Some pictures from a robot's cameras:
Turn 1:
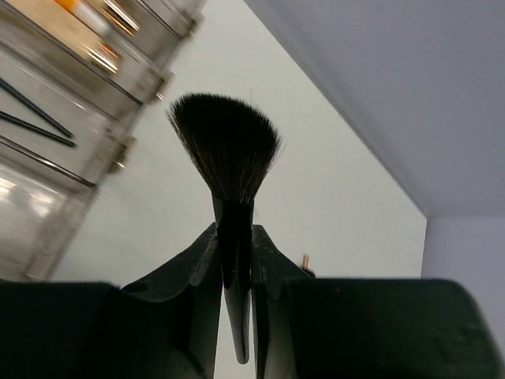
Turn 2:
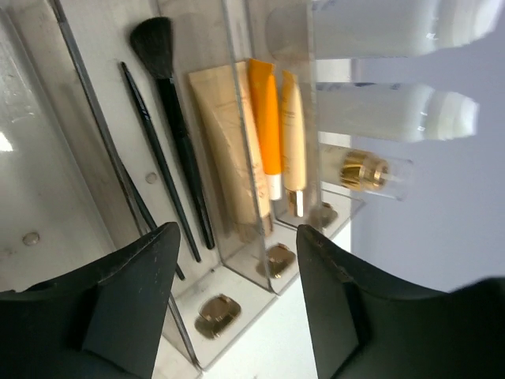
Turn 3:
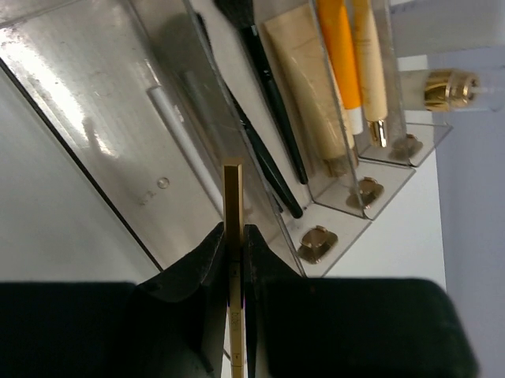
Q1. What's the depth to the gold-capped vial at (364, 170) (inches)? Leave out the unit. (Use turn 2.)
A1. 10.4

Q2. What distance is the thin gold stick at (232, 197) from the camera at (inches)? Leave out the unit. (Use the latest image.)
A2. 4.3

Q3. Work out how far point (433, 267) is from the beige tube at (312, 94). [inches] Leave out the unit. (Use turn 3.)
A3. 19.4

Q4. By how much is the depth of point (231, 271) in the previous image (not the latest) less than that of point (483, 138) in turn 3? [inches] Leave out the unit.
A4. 6.3

